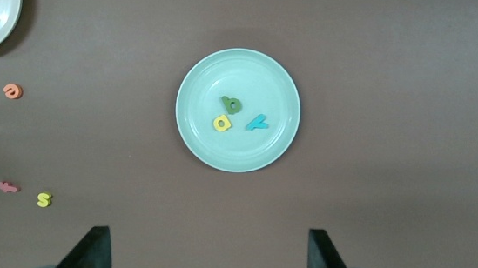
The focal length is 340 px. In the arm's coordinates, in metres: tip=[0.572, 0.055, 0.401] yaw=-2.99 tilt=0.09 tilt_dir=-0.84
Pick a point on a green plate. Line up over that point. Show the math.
Green plate: at (259, 88)
Spot straight below the gripper: (238, 140)
Offset right in the picture ≈ 0.035 m
Offset up in the picture ≈ 0.087 m
Picture right, in the arm's axes = (cos(yaw), sin(yaw)) = (cos(-2.99), sin(-2.99)) = (-0.989, -0.151)
Picture up, in the arm's axes = (-sin(yaw), cos(yaw)) = (0.151, -0.989)
Move = offset right × picture right + offset up × picture up = 0.035 × (-0.989, -0.151) + 0.087 × (0.151, -0.989) = (-0.021, -0.091) m
Goal = tip + move = (0.572, 0.055) + (-0.021, -0.091) = (0.551, -0.036) m
Distance to move = √((-0.021)² + (-0.091)²) = 0.093 m
Already lined up (within 0.02 m)? 0.093 ≥ 0.02, so no
